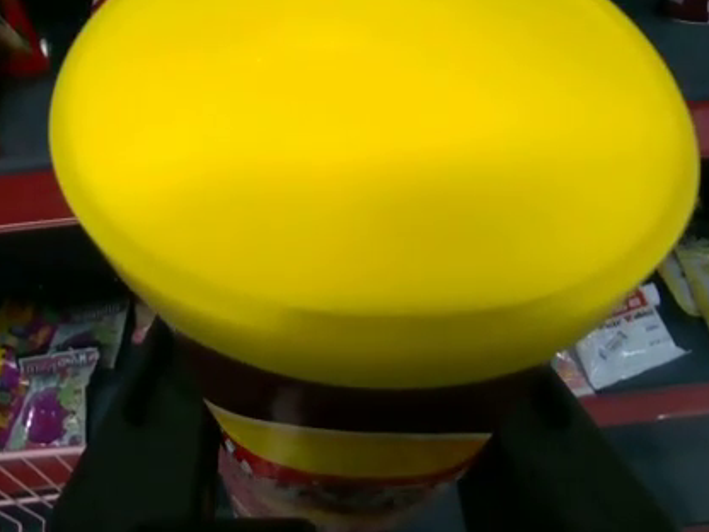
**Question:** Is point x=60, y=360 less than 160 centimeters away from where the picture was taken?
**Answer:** Yes.

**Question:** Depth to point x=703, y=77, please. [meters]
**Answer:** 0.456 meters.

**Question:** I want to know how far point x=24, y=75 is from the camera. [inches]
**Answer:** 19.3 inches.

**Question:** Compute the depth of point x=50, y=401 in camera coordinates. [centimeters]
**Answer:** 66.9 centimeters.

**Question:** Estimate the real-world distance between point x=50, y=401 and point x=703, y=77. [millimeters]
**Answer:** 758 millimeters.

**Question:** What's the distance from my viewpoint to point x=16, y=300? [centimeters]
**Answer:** 81.5 centimeters.

